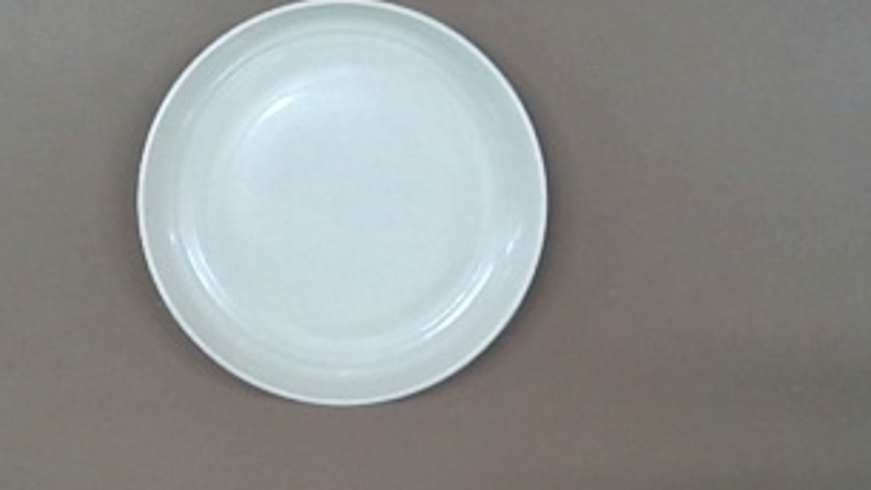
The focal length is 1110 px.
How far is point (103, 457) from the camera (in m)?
0.58
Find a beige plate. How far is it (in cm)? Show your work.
Pixel: (340, 197)
Opposite edges: (138, 202), (547, 202)
Size in the image = 547 - 138 = 409 px
Real size ≈ 20.0 cm
Distance = focal length * real size / size in the image = 1110 * 20.0 / 409 = 54.3 cm
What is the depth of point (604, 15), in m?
0.54
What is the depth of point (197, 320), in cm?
55.3
